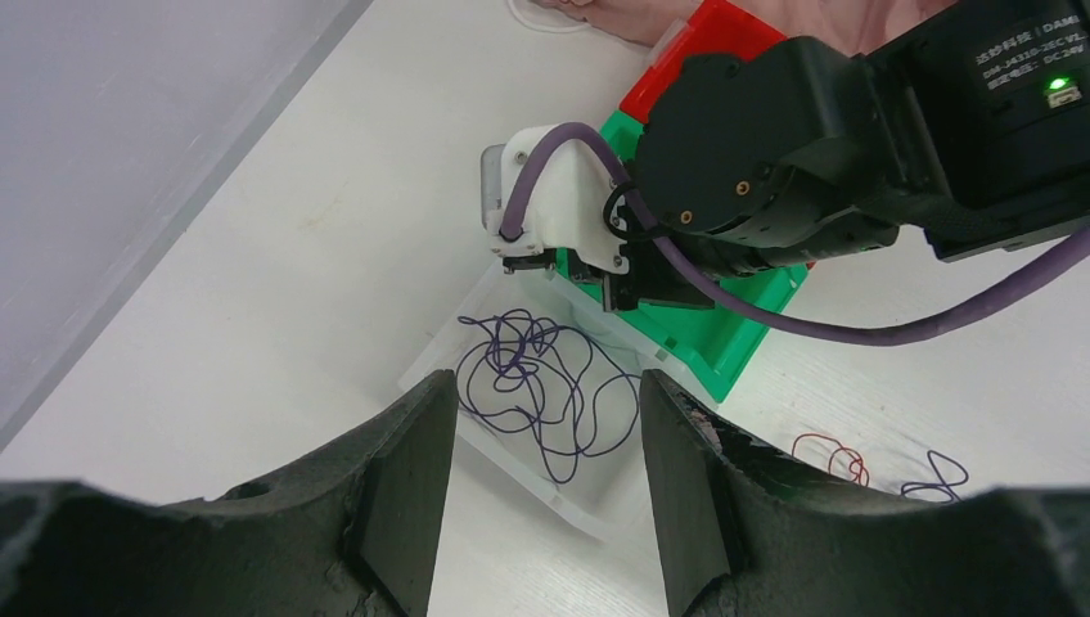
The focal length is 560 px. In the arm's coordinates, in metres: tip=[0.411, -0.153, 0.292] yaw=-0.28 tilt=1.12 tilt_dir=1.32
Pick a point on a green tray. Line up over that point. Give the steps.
Green tray: at (714, 339)
Spot straight below the gripper: (572, 420)
Error right in the picture ≈ 0.107 m
Error up in the picture ≈ 0.058 m
Picture right, in the arm's axes = (cos(yaw), sin(yaw)) = (cos(-0.28), sin(-0.28)) = (0.961, -0.276)
Picture up, in the arm's axes = (-sin(yaw), cos(yaw)) = (0.276, 0.961)
Move = error right × picture right + error up × picture up = 0.107 × (0.961, -0.276) + 0.058 × (0.276, 0.961) = (0.119, 0.026) m
New position = tip + move = (0.411, -0.153) + (0.119, 0.026) = (0.530, -0.127) m
Distance to move = √(0.119² + 0.026²) = 0.122 m
Lined up before the move (within 0.02 m)? 0.122 ≥ 0.02, so no
